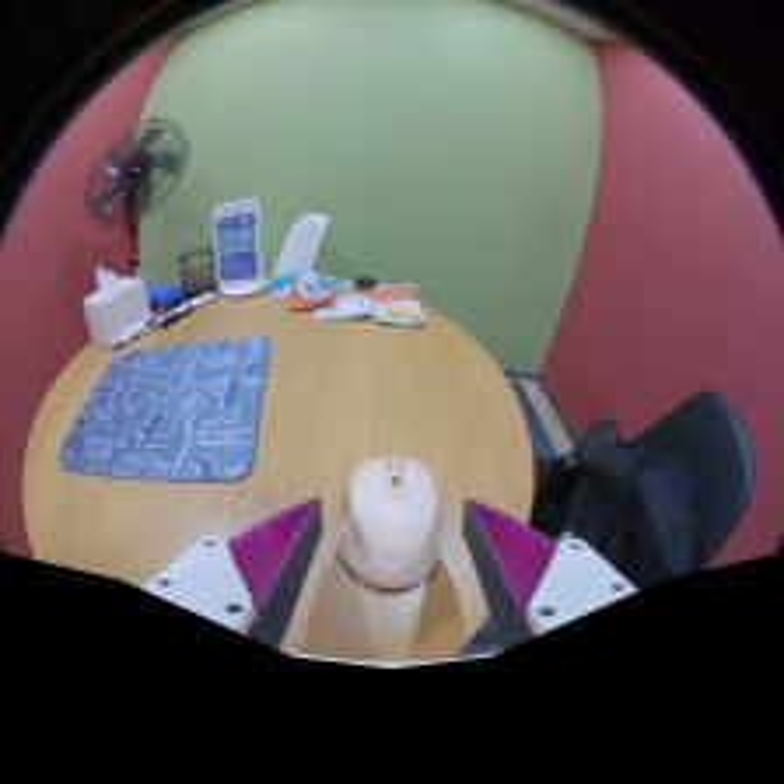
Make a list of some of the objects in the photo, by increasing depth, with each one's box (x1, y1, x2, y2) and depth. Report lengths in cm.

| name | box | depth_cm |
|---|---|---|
| white computer mouse | [340, 458, 438, 592] | 18.2 |
| blue mouse pad | [60, 336, 270, 483] | 28.7 |
| marker pen | [154, 290, 217, 329] | 45.1 |
| black pen holder | [178, 245, 217, 298] | 49.7 |
| snack packet | [290, 276, 336, 312] | 51.4 |
| snack packet | [374, 301, 427, 326] | 51.9 |
| snack packet | [315, 294, 374, 318] | 52.1 |
| snack packet | [360, 284, 416, 301] | 57.6 |
| snack packet | [266, 273, 354, 294] | 59.2 |
| white chair | [273, 214, 329, 276] | 92.3 |

